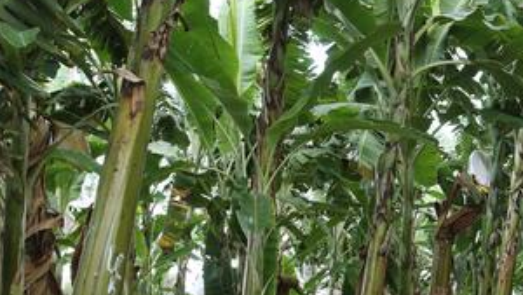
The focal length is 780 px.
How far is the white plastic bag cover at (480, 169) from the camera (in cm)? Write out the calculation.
Endpoints: (480, 150), (480, 186)
Real size ~ 28.3 cm
Size in pixels = 186 - 150 = 36 px
Depth = focal length * real size / size in pixels = 780 * 28.3 / 36 = 613.2 cm
